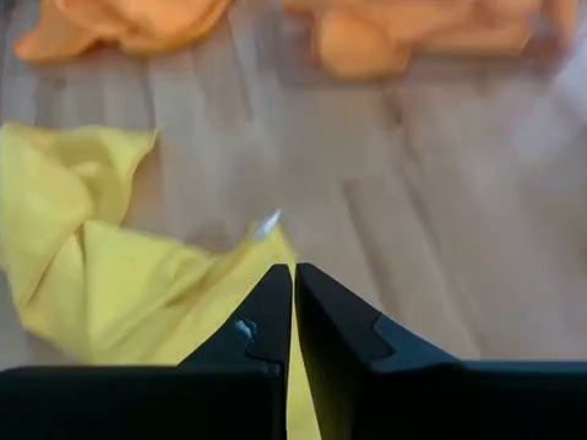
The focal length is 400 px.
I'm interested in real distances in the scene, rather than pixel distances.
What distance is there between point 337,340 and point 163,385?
0.144ft

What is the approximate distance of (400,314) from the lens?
0.817ft

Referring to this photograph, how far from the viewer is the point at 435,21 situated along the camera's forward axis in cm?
30.0

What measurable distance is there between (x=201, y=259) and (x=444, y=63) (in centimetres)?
24.5

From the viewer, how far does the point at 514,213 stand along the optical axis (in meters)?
0.266

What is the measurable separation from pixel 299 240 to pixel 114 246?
0.130 meters

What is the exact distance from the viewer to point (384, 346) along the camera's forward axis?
6.6 cm

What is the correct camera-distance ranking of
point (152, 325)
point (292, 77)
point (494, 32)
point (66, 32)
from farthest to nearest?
point (66, 32) > point (292, 77) > point (494, 32) > point (152, 325)

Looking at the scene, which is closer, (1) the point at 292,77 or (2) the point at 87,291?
(2) the point at 87,291

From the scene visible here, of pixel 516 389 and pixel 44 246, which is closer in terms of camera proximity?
pixel 516 389

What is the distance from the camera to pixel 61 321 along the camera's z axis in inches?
10.26

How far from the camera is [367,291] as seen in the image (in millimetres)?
257

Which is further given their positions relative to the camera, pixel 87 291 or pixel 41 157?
pixel 41 157

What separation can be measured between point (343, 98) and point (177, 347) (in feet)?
0.746

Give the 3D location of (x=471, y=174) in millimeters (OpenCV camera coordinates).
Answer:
(121, -31, 282)

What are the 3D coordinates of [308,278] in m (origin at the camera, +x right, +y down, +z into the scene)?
(0.003, 0.014, 0.096)

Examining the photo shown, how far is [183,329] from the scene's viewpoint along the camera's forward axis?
0.707 feet

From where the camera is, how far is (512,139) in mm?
289

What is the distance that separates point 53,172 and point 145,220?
7.7 centimetres

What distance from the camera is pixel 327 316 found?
0.256 feet

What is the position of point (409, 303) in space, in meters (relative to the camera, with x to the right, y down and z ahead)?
(0.071, 0.051, 0.251)

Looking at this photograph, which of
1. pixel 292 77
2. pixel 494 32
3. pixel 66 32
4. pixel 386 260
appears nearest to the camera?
pixel 386 260

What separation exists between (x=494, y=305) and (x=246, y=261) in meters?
0.149
